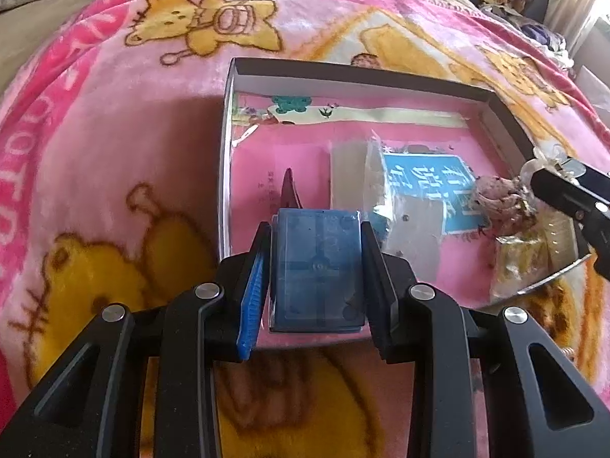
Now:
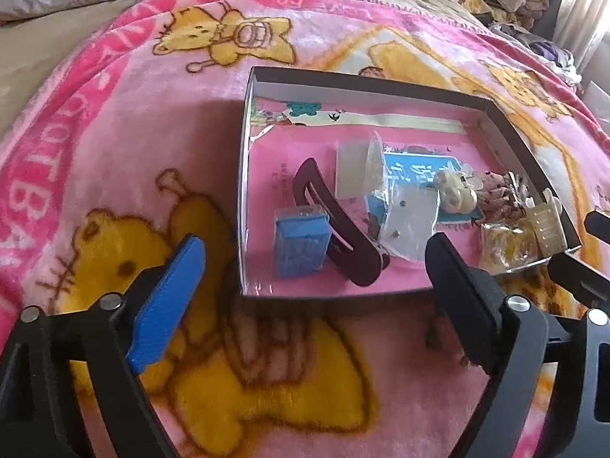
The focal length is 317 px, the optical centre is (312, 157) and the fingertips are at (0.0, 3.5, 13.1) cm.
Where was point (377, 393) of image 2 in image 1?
[382, 427]
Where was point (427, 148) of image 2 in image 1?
[428, 146]
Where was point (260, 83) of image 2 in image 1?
[242, 77]
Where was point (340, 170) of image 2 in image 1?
[335, 177]
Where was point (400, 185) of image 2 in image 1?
[402, 195]
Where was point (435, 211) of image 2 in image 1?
[441, 223]
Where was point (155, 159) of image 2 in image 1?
[126, 171]
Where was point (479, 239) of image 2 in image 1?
[491, 252]
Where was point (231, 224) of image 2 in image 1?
[212, 247]
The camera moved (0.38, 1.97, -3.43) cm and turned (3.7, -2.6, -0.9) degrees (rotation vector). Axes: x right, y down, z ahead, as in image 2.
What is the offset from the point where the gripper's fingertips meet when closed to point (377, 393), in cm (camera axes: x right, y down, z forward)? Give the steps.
In image 1: (382, 427)
Lens distortion: too large to triangulate
Estimated depth ≈ 15.1 cm
Right of the camera ≈ 3.9 cm
Down from the camera ≈ 14.5 cm
From the fingertips = (right, down, depth) − fingertips = (3.9, 14.5, 15.1) − (0.0, 3.5, 13.1) = (3.9, 11.0, 2.0) cm
Between the fingers? no
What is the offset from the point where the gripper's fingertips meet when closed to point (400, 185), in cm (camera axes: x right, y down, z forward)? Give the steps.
In image 1: (402, 195)
Lens distortion: small
With the camera's turn undone = (402, 195) rotated by (-3.7, 2.6, 0.9) degrees = (418, 218)
Shift in y = 218 − 185 = 33 px
Pixels from centre = 218 − 157 = 61 px
Depth = (focal length × move down − pixels from centre × move ahead) / shift = (317 × 1.97 − 61 × (-3.43)) / 33 = (624.49 − (-209.23)) / 33 = 833.72 / 33 = 25.3 cm
Right of the camera ≈ 7.2 cm
Down from the camera ≈ 2.3 cm
From the fingertips = (right, down, depth) − fingertips = (7.2, 2.3, 25.3) − (0.0, 3.5, 13.1) = (7.2, -1.2, 12.2) cm
Between the fingers? no
